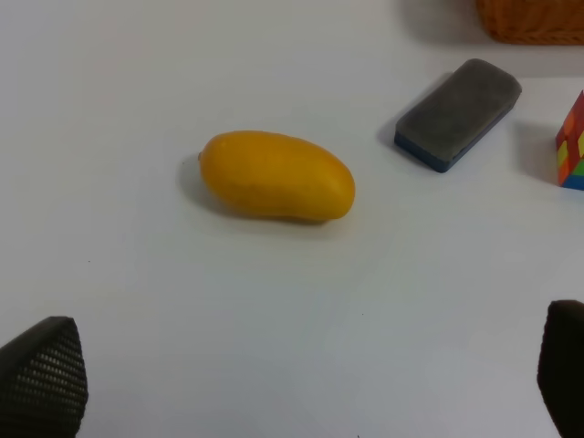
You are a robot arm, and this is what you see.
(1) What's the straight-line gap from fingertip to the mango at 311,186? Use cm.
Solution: 14.2 cm
